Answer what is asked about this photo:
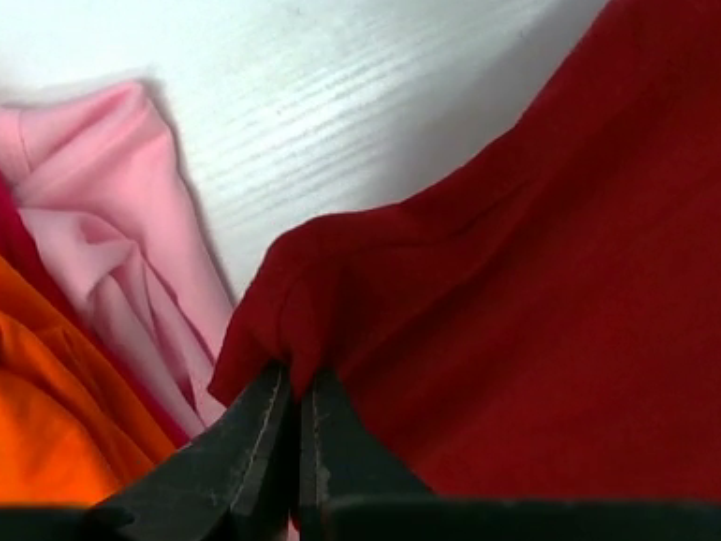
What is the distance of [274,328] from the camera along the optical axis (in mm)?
139

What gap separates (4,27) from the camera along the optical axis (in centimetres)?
23.8

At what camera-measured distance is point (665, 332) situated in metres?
0.220

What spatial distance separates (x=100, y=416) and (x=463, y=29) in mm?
154

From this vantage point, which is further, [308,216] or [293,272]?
[308,216]

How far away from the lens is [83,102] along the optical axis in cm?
23.1

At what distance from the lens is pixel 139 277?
9.48 inches

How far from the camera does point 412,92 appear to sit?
0.746 feet

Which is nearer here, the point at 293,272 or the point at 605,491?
the point at 293,272

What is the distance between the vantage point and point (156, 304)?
9.60 inches

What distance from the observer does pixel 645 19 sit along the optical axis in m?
0.177

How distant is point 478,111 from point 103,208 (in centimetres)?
12.6

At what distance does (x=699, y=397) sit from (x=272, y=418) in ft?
0.559

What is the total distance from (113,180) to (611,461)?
0.605 feet

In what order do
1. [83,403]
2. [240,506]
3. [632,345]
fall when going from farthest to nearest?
[632,345] → [83,403] → [240,506]

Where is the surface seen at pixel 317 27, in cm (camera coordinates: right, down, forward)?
(-1.3, -7.4, 22.6)

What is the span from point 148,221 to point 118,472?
3.31 inches

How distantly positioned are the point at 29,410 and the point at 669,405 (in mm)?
189

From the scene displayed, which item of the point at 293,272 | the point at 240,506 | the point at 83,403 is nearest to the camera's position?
the point at 240,506

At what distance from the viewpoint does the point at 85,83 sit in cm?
24.0

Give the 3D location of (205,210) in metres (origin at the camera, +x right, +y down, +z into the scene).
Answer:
(-0.053, -0.020, 0.246)

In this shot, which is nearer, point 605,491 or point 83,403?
point 83,403

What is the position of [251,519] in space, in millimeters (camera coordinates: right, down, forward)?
(-11, 25, 74)
